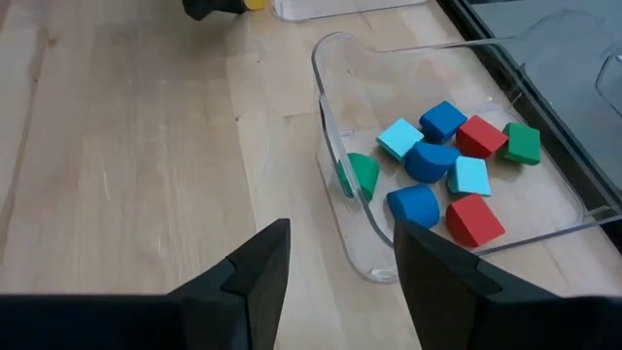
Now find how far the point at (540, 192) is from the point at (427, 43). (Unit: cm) 21.9 cm
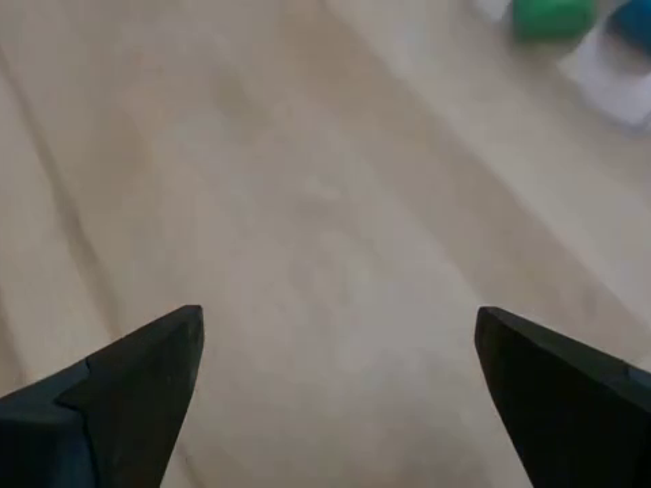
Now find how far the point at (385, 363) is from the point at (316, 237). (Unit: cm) 6.6 cm
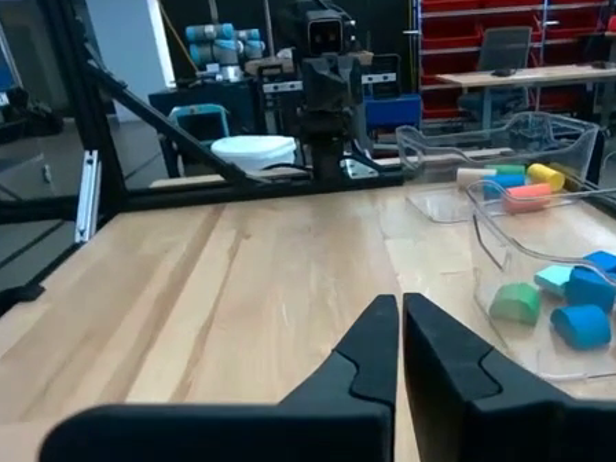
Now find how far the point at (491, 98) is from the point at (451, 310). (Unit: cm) 325.6 cm
